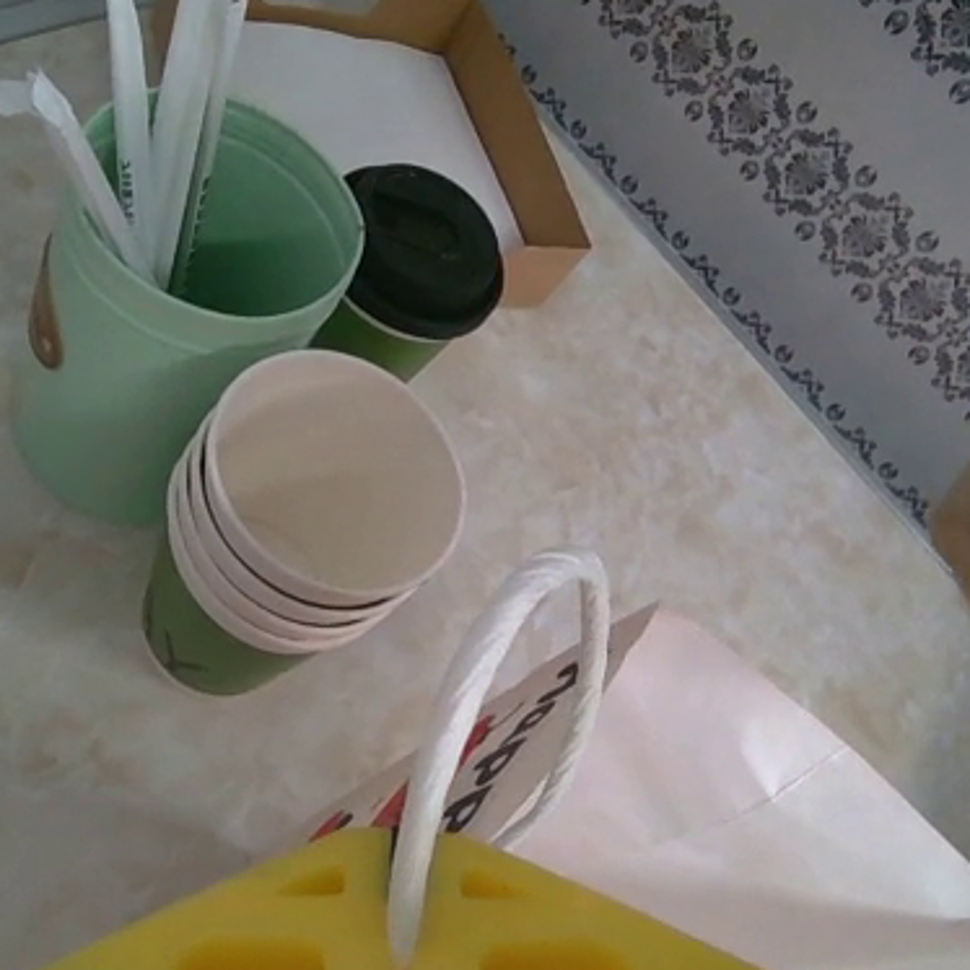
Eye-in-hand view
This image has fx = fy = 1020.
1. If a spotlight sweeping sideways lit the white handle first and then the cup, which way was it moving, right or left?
Left.
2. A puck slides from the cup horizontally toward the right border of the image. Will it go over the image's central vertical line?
Yes.
